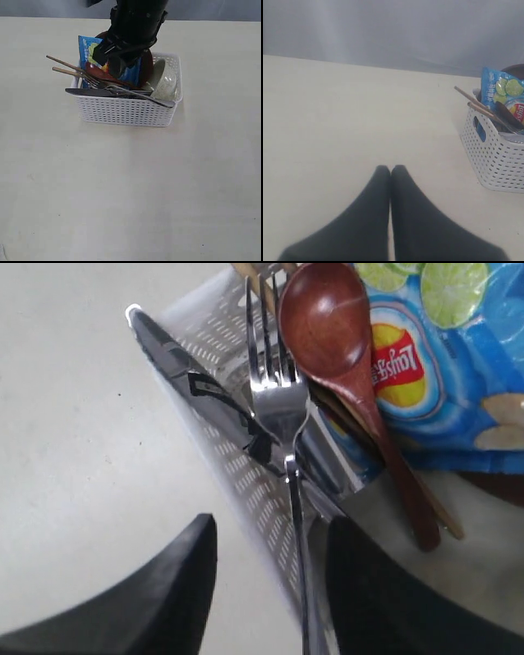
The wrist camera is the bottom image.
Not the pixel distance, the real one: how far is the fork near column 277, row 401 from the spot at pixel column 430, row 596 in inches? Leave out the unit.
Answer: 4.8
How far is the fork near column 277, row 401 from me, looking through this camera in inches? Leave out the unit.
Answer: 7.3
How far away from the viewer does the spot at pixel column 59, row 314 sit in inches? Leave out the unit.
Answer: 10.6
